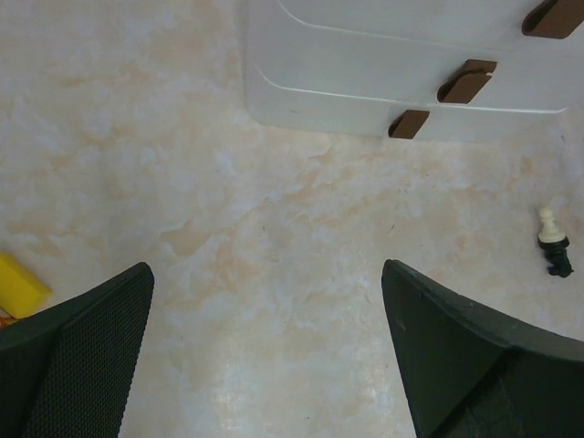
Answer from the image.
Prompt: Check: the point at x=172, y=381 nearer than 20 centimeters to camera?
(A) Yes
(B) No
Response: (B)

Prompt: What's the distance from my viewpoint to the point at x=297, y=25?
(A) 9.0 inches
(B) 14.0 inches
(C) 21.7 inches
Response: (A)

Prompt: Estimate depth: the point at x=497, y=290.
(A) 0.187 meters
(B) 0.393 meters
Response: (B)

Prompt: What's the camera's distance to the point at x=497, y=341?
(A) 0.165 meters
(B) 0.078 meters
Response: (B)

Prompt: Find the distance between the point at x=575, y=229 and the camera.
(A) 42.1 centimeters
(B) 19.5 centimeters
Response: (A)

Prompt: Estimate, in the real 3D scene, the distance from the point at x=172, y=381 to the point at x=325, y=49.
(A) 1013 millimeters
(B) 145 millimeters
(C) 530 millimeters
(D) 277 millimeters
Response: (D)

